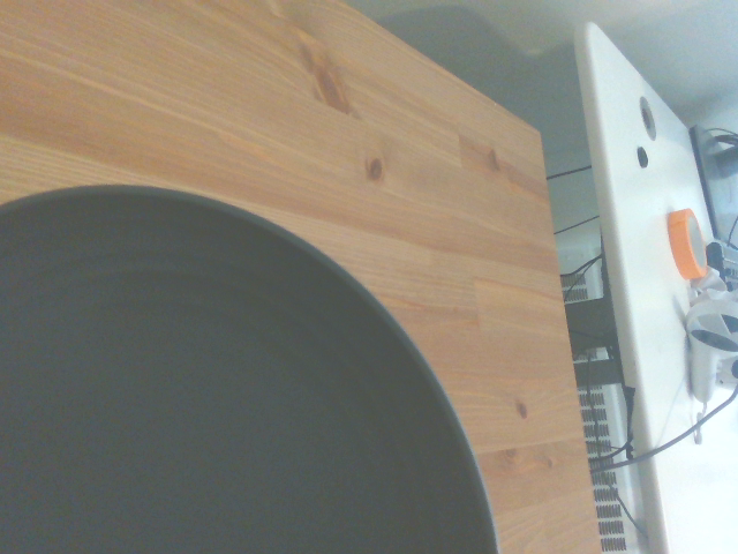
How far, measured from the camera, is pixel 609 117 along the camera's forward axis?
0.861 meters

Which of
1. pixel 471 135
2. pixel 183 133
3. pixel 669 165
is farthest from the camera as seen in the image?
pixel 669 165

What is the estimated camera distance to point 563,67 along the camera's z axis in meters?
1.073

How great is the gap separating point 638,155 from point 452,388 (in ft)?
1.903

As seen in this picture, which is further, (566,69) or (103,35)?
(566,69)

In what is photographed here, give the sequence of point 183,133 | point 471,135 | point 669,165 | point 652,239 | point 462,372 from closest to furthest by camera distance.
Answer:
point 183,133
point 462,372
point 471,135
point 652,239
point 669,165

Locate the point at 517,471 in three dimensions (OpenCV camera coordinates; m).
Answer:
(0.115, 0.151, 0.545)

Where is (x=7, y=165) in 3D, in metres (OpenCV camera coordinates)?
(-0.137, -0.042, 0.268)

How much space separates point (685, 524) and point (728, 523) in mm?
182

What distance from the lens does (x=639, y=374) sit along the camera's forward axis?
78.1cm

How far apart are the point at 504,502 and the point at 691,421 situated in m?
0.479

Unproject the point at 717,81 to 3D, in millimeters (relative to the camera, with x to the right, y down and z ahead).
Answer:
(573, -322, 1159)

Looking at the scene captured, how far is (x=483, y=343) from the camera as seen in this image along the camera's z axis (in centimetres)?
54.2

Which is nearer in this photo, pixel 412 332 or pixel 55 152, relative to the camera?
pixel 55 152

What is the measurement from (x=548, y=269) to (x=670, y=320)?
329 millimetres

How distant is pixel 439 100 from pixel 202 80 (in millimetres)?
250

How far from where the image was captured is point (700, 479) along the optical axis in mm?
875

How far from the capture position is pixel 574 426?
0.646m

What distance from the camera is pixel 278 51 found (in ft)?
1.342

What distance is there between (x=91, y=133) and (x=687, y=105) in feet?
3.827

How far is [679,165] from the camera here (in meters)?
1.103

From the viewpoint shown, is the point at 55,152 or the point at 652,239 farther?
the point at 652,239

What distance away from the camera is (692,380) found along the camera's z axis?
0.935 m
